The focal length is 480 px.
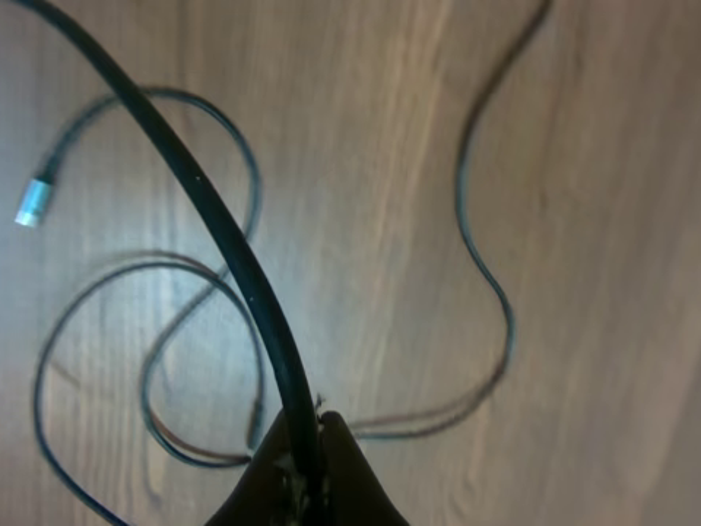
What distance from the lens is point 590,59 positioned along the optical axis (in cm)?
38.3

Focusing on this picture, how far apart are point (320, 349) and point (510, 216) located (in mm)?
186

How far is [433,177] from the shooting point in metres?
0.358

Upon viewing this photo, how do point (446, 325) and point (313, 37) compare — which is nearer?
point (313, 37)

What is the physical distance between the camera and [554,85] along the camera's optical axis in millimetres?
376

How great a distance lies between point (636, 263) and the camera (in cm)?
45.8

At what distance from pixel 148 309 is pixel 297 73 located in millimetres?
182

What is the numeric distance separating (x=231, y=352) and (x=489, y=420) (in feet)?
0.821

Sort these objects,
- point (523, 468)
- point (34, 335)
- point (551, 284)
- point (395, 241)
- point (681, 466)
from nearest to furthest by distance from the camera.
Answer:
point (34, 335)
point (395, 241)
point (551, 284)
point (523, 468)
point (681, 466)

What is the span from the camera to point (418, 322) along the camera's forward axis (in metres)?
0.386

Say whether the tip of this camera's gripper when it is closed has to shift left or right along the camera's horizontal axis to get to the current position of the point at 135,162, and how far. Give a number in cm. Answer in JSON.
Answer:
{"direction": "left", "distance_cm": 12.4}

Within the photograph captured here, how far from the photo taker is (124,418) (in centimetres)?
31.8

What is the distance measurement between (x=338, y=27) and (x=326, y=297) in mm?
183

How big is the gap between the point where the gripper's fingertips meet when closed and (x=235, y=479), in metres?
0.311

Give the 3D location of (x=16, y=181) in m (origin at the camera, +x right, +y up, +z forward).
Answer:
(-0.194, 0.047, 0.260)

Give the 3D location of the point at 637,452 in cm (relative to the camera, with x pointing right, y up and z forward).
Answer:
(30.9, -20.5, 53.3)

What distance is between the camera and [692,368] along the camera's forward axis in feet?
1.737

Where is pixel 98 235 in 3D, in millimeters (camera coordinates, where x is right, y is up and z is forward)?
(-157, 17, 283)

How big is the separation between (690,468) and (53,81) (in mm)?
684

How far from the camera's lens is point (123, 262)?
293 millimetres

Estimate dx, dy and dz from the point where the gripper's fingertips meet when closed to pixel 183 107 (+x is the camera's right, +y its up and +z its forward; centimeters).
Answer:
(-9.4, 12.9, 18.8)

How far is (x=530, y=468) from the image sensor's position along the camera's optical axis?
479 millimetres

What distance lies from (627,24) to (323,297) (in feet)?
1.052

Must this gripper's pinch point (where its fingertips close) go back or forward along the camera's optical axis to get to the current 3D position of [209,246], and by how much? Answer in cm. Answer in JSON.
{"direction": "forward", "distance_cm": 21.5}

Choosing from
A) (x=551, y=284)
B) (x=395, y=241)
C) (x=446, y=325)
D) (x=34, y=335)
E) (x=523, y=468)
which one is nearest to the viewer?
(x=34, y=335)

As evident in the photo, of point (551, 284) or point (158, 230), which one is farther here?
point (551, 284)

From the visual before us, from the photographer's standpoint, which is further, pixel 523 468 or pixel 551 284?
pixel 523 468
